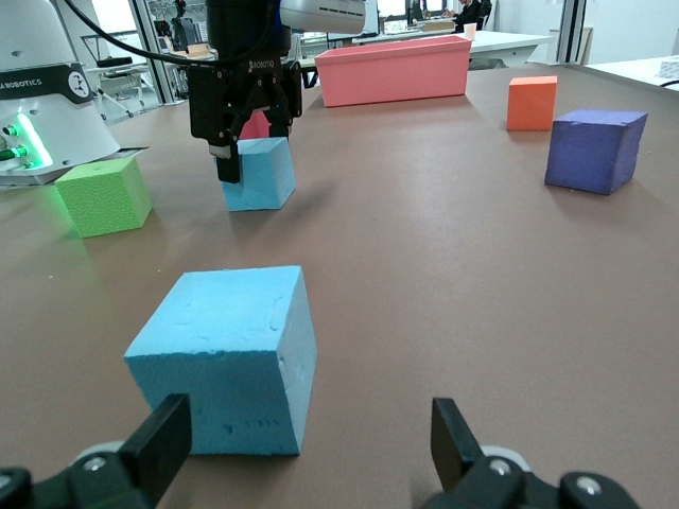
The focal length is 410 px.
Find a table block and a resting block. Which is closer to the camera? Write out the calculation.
Table block: at (267, 185), depth ≈ 41.6 cm
Resting block: at (227, 341), depth ≈ 15.4 cm
Depths: 15.4 < 41.6
Answer: resting block
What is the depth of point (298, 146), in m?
0.64
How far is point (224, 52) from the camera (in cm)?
33.2
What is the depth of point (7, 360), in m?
0.26
